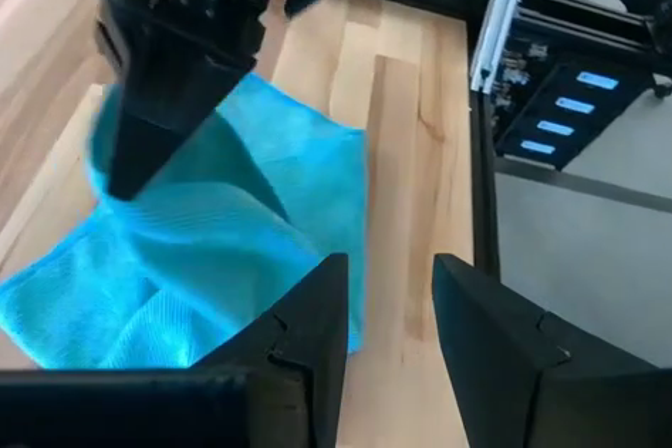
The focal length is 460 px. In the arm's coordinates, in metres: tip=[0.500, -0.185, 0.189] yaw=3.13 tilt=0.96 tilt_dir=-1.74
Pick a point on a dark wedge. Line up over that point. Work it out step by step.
Dark wedge: pixel (161, 123)
Where the gripper would land: (299, 415)
Error right in the image ≈ -0.084 m
Error up in the image ≈ 0.098 m
Image right, in the arm's axes = (cos(yaw), sin(yaw)) = (cos(3.13), sin(3.13)) = (-1.000, 0.012)
Image up, in the arm's axes = (-sin(yaw), cos(yaw)) = (-0.012, -1.000)
Move = error right × image right + error up × image up = -0.084 × (-1.000, 0.012) + 0.098 × (-0.012, -1.000) = (0.083, -0.099) m
New position = tip + move = (0.500, -0.185) + (0.083, -0.099) = (0.583, -0.284) m
Distance to move = √(0.083² + (-0.099)²) = 0.129 m
Lined up before the move (within 0.02 m)? 0.129 ≥ 0.02, so no
